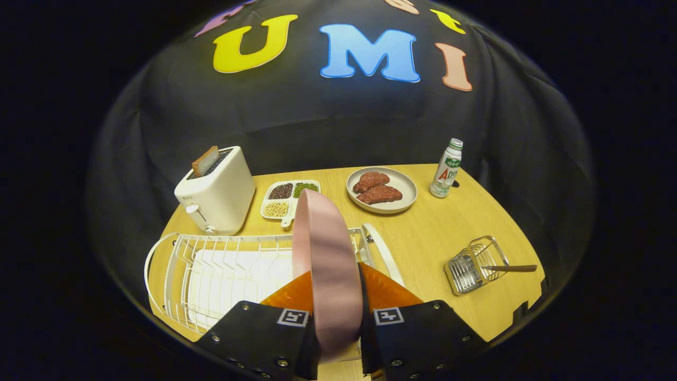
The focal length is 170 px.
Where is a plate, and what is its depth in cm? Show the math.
Position in the image: (400, 183)
Opposite edges: (346, 190), (417, 190)
Apparent size = 417 − 346 = 71 px
Actual size ≈ 20.4 cm
Distance from the camera = focal length × actual size ÷ apparent size = 170 × 20.4 ÷ 71 = 48.8 cm
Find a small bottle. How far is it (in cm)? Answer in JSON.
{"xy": [450, 162], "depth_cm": 38.5}
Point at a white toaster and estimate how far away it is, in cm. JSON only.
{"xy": [215, 194], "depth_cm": 27.0}
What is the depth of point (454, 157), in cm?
37.3
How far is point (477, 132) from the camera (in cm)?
60.5
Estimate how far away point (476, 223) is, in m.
0.367
